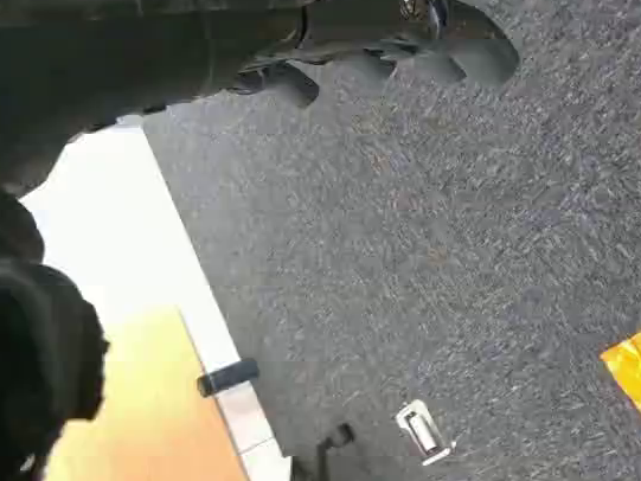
the spot at x=104, y=267 rearward offset from the spot at x=316, y=460 = 426 mm.
the spot at x=143, y=228 z distance from camera = 1687 mm.
d(the spot at x=143, y=228, the spot at x=104, y=267) = 174 mm.
the spot at x=352, y=429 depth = 1060 mm.
farther target (the spot at x=447, y=364, the spot at x=117, y=312) = The spot at x=117, y=312.
